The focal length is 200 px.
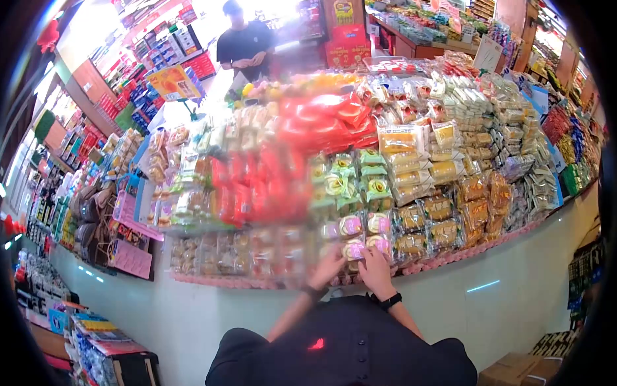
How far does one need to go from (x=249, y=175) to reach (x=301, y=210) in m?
0.23

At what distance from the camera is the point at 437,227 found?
0.63 m

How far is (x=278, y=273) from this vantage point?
787 mm

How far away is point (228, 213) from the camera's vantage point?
712 millimetres

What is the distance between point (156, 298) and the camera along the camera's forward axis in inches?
68.47

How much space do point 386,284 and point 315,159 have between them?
48.9 centimetres

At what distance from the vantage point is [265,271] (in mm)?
789

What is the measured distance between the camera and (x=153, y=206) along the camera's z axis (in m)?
0.82

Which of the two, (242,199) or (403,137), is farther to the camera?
(242,199)

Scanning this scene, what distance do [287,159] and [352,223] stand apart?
32.4cm

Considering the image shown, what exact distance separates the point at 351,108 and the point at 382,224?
17.45 inches

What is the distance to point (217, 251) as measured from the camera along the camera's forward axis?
0.89 m

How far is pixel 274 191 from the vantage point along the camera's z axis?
72.1 cm

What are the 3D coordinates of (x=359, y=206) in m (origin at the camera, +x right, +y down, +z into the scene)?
(0.188, 0.050, 0.730)

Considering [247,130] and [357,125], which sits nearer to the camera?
[357,125]

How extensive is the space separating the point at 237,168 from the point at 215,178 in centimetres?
10.1

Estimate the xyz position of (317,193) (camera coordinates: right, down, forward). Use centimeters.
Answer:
(2.9, 0.1, 69.2)

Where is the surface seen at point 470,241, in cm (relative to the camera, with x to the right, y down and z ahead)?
(66.8, 20.0, 61.8)

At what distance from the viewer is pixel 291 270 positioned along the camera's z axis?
77.9 centimetres

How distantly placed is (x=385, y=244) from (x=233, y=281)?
25.47 inches
